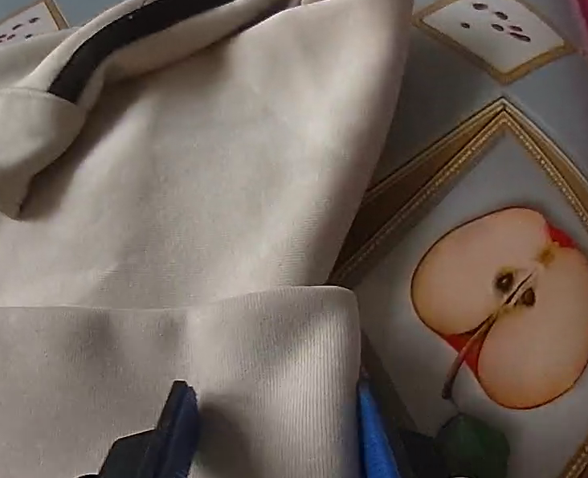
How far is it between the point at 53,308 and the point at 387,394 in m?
0.105

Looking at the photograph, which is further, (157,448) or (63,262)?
(63,262)

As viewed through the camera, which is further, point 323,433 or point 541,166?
point 541,166

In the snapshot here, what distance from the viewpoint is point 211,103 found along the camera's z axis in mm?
182

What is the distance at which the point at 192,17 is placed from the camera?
0.193 meters

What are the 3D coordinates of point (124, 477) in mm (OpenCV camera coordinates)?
(-30, 42, 77)

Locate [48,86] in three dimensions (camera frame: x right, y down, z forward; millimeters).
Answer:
(-102, -65, 181)

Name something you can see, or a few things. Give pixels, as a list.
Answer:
- hem band (267, 376)

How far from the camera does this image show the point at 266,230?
153 millimetres

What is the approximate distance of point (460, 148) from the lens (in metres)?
0.179

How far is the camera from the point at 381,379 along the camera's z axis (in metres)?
0.141

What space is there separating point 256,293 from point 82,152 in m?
0.104

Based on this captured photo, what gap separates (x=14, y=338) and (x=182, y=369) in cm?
5.7

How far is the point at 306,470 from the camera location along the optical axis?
4.07 inches

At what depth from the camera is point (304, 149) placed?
0.524 ft

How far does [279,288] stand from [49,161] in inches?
4.51

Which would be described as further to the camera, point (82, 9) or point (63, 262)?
point (82, 9)

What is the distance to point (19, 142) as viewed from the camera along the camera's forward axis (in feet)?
0.568
